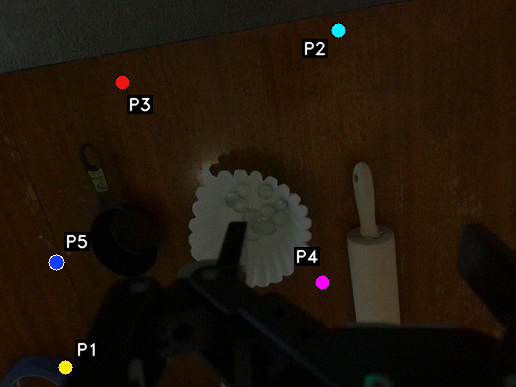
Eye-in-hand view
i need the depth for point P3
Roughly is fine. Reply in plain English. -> Along the camera's viewing axis, point P3 is 46 cm out.
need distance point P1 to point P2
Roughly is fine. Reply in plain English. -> The actual distance between point P1 and point P2 is close to 60 cm.
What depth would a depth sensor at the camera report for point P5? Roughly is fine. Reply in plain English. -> The image puts point P5 at a depth of 55 cm.
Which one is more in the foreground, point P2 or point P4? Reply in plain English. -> In the depth comparison of point P2 and point P4, the closer one is point P2.
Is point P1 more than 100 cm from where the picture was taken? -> No.
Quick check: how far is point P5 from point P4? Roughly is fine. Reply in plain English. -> Point P4 lies at a distance from point P5 of about 36 cm.
